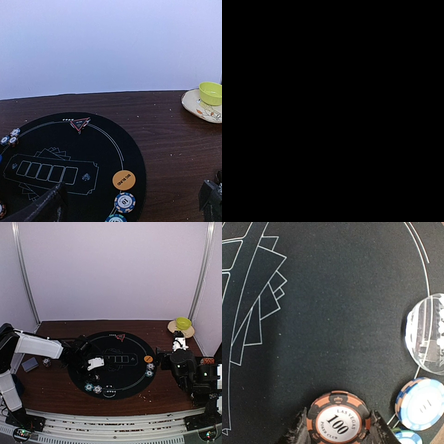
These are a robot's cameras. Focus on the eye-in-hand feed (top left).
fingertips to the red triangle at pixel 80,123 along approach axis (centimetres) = 34.8
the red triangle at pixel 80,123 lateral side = left
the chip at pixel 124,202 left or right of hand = left
